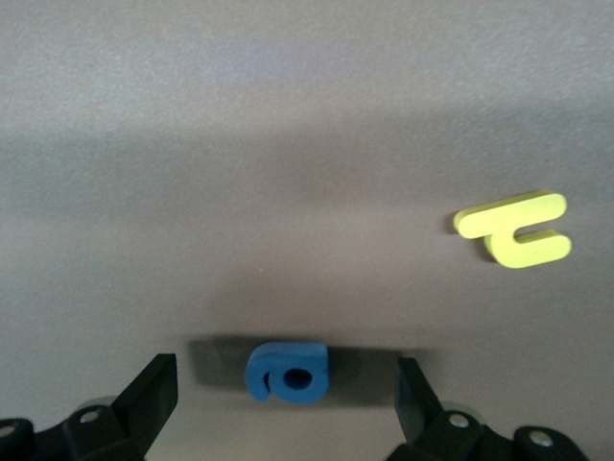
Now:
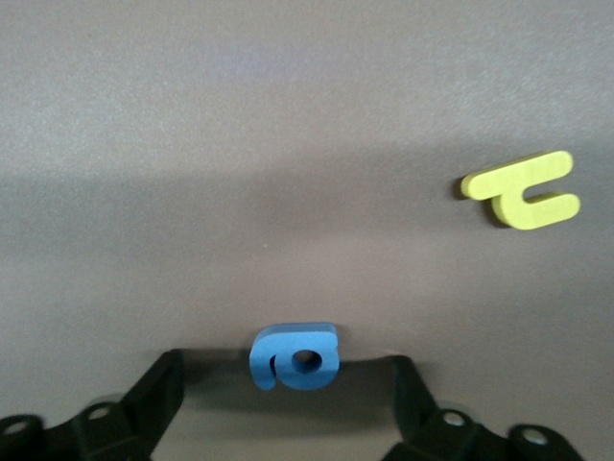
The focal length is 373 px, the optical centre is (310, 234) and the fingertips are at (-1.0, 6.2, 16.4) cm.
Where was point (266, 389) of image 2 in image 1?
[261, 399]
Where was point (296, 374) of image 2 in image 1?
[289, 389]
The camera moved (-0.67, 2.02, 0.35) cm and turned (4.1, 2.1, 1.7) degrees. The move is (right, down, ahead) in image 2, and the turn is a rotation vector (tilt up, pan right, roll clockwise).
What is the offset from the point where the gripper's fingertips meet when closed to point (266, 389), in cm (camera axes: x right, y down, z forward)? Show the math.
Same point in image 1: (261, 399)
Lens distortion: small
Without the rotation = (261, 399) rotated by (-4.1, -2.1, -1.7) degrees = (251, 435)
Shift in y = 435 - 389 = 46 px
Pixels from centre = 435 - 234 = 201 px
Depth = (focal length * move down - pixels from centre * move ahead) / shift = (373 * 2.02 - 201 * 0.35) / 46 = (753.46 - 70.35) / 46 = 683.11 / 46 = 14.9 cm
Right of the camera = (x - centre x) * depth / focal length = (266 - 310) * 14.9 / 373 = -1.8 cm
Down from the camera = (y - centre y) * depth / focal length = (389 - 234) * 14.9 / 373 = 6.2 cm
Offset = (right, down, depth) - fingertips = (-1.8, 6.2, 14.9) - (-1.0, 6.2, 16.4) = (-0.8, 0.0, -1.5) cm
Between the fingers? yes
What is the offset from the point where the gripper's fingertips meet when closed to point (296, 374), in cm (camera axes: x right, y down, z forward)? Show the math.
Same point in image 1: (289, 389)
Lens distortion: small
Without the rotation = (289, 389) rotated by (-4.1, -2.1, -1.7) degrees = (279, 423)
Shift in y = 423 - 374 = 49 px
Pixels from centre = 423 - 234 = 189 px
Depth = (focal length * move down - pixels from centre * move ahead) / shift = (373 * 2.02 - 189 * 0.35) / 49 = (753.46 - 66.15) / 49 = 687.31 / 49 = 14.0 cm
Right of the camera = (x - centre x) * depth / focal length = (296 - 310) * 14.0 / 373 = -0.5 cm
Down from the camera = (y - centre y) * depth / focal length = (374 - 234) * 14.0 / 373 = 5.3 cm
Offset = (right, down, depth) - fingertips = (-0.5, 5.3, 14.0) - (-1.0, 6.2, 16.4) = (0.5, -0.9, -2.4) cm
Between the fingers? maybe
